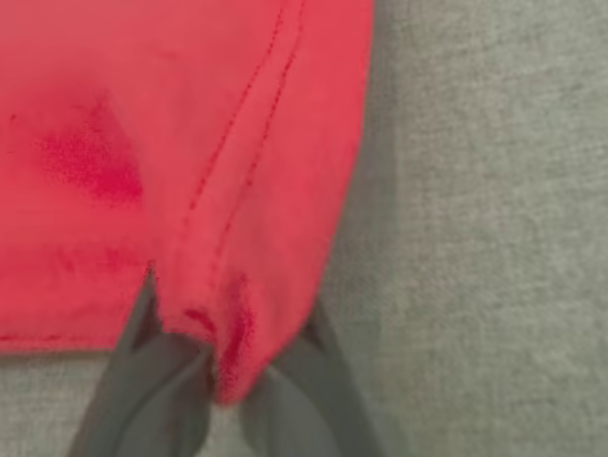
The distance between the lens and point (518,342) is 10.9cm.
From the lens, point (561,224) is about 11.5cm away.
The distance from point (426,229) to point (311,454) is 5.9cm.
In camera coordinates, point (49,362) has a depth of 13.2cm.
